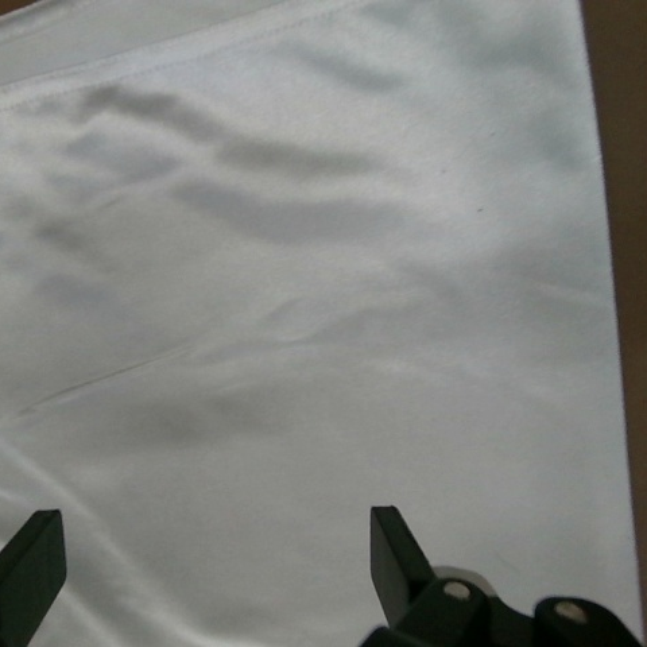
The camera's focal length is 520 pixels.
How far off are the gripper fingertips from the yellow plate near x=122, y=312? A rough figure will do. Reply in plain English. This image doesn't seem to have a yellow plate in it.
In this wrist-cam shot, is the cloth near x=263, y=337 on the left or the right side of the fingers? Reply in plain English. Relative to my fingers, the cloth near x=263, y=337 is on my right.
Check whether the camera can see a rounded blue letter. No
